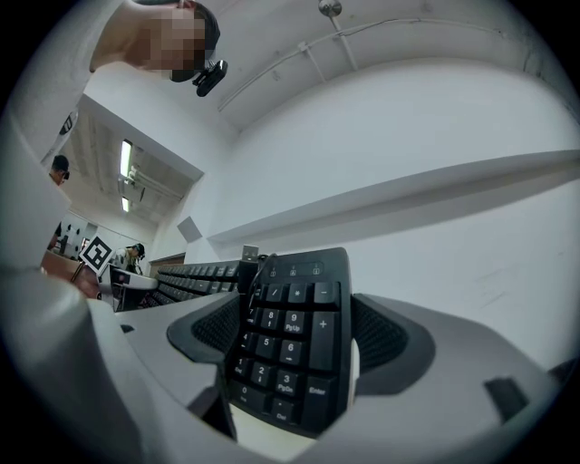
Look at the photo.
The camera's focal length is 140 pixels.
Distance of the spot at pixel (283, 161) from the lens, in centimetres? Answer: ~75.1 centimetres
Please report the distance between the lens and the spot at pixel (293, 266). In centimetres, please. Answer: ~9.9 centimetres
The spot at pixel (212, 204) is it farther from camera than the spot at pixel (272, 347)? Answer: yes
